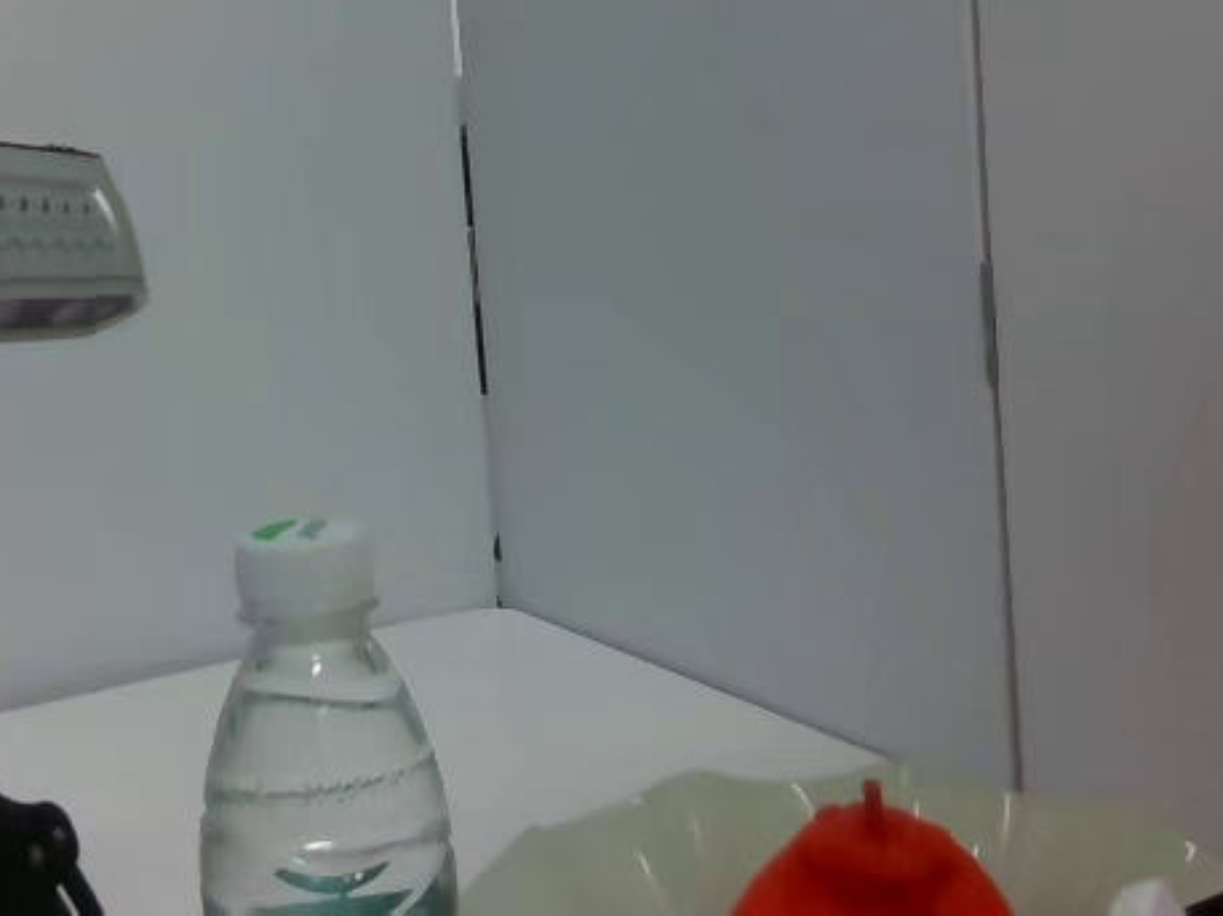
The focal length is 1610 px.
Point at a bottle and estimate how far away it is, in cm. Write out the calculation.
Location: (319, 773)
Edge pixels: (220, 718), (420, 718)
Size in the image = 420 - 220 = 200 px
Real size ~ 4.8 cm
Distance = focal length * real size / size in the image = 1610 * 4.8 / 200 = 38.6 cm
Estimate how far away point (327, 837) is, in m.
0.368
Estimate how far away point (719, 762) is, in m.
0.698
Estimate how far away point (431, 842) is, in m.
0.381
